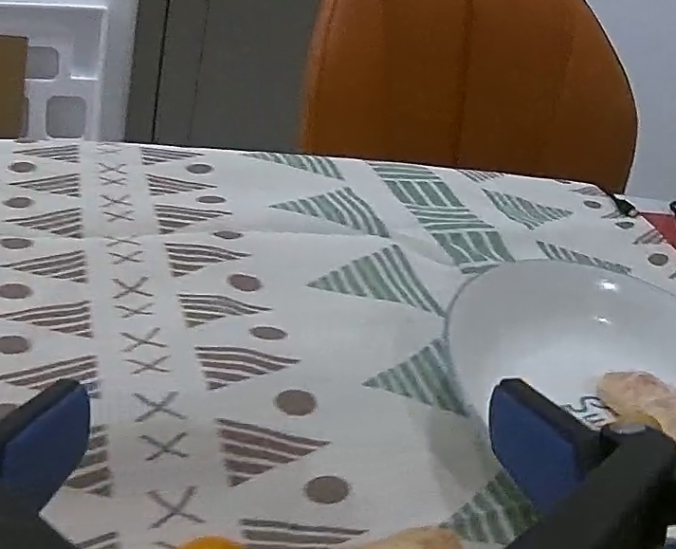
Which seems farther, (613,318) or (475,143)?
(475,143)

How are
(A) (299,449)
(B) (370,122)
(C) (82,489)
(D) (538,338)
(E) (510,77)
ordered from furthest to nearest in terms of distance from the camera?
(E) (510,77)
(B) (370,122)
(D) (538,338)
(A) (299,449)
(C) (82,489)

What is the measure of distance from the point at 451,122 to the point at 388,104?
121 millimetres

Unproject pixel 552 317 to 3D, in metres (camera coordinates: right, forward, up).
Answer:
(0.120, 0.382, -0.025)

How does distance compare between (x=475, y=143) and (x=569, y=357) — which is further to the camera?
(x=475, y=143)

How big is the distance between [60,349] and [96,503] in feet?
0.285

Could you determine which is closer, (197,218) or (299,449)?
(299,449)

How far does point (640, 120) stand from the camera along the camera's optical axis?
1.241m

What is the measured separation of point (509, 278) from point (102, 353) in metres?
0.214

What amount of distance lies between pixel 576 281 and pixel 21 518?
1.202 feet

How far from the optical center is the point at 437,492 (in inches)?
11.30

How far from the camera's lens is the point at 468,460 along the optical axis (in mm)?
307

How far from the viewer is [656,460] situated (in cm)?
9.0

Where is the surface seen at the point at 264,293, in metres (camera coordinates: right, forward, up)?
(-0.040, 0.380, -0.010)

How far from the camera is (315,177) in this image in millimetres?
509

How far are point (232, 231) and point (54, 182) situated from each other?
0.125m

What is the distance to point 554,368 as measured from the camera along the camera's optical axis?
1.204 feet

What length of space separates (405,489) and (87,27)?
1501 millimetres

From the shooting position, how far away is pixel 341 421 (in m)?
0.310

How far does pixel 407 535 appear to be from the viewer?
25.7 centimetres

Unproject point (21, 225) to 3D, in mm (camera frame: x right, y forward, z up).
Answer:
(-184, 382, 27)

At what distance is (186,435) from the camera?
0.911 feet

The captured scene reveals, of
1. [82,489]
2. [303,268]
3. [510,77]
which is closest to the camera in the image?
[82,489]
